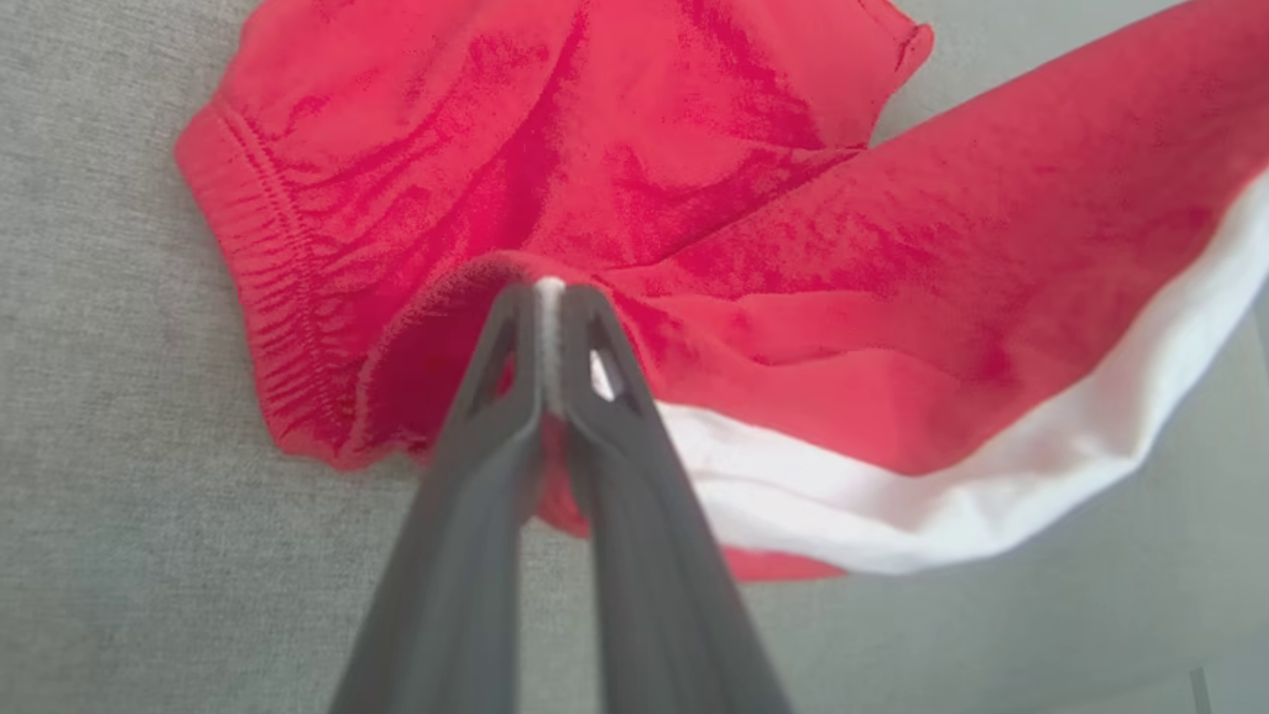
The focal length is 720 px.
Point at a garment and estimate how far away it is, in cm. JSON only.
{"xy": [556, 88], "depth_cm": 19.7}
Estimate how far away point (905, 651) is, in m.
0.26
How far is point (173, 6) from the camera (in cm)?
16.8
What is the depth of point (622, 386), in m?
0.09
